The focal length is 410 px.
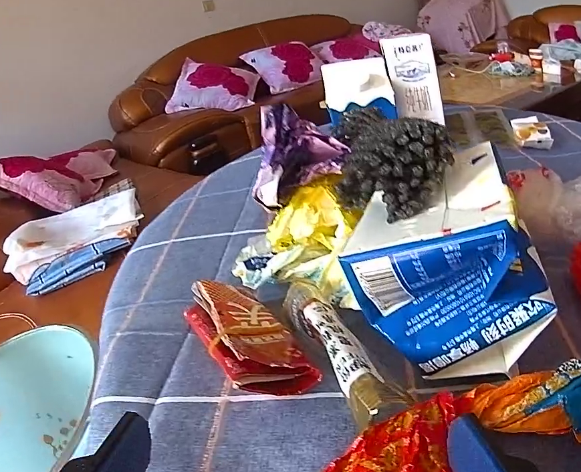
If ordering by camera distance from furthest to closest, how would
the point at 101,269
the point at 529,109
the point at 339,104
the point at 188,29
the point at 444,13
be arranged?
the point at 444,13, the point at 188,29, the point at 529,109, the point at 101,269, the point at 339,104

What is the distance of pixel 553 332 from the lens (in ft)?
0.589

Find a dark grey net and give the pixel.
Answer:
(398, 162)

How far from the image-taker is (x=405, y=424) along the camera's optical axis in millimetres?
122

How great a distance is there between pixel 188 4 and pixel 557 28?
2728 mm

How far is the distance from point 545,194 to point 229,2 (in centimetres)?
303.2

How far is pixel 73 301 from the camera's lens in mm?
804

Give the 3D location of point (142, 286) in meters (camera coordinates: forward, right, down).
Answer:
(0.300, -0.113, 0.036)

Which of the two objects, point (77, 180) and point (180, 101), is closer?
point (77, 180)

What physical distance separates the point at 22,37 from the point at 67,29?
290mm

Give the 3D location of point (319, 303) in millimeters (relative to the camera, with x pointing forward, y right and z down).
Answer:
(199, 14, 33)

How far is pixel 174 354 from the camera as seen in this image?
0.720ft

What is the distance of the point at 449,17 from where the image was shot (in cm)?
313.4

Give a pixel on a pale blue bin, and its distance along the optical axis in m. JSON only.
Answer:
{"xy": [4, 416], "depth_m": 0.308}

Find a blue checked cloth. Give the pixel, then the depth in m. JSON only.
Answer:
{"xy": [231, 470], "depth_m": 0.148}

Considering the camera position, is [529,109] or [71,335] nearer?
[71,335]

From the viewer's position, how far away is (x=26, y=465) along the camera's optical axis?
31.2 centimetres

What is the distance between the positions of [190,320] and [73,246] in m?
0.789

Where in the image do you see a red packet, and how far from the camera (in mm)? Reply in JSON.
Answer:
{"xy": [251, 343], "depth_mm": 190}

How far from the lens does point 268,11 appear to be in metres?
2.846

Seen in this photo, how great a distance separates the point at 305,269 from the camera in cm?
24.3
